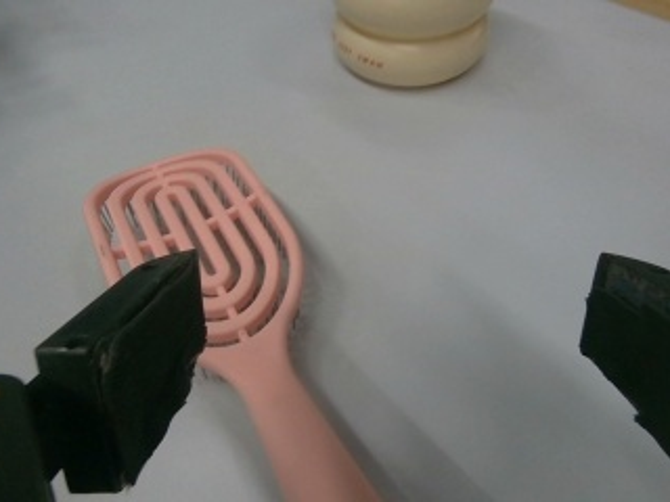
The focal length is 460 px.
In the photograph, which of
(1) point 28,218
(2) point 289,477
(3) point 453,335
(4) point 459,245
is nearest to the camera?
(2) point 289,477

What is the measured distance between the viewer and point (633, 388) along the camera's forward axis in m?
0.08

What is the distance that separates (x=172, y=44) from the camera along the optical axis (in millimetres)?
343

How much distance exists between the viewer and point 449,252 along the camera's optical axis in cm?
21.5

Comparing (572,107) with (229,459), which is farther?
(572,107)

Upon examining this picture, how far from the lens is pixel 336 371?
0.605 feet

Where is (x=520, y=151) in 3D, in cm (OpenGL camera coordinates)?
(10.4, 5.6, -25.2)

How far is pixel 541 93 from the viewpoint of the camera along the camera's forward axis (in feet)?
0.93

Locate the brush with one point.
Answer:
(208,252)

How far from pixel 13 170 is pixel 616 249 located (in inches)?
12.98

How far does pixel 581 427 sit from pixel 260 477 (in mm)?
118

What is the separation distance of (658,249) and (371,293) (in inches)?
5.37

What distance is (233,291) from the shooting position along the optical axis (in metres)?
0.18

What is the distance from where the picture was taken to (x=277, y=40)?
13.26 inches

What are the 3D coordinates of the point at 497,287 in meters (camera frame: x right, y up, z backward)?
(0.073, -0.016, -0.202)

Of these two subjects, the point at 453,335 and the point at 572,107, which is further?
the point at 572,107

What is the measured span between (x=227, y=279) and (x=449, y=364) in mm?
95

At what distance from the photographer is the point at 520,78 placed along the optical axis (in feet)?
0.96
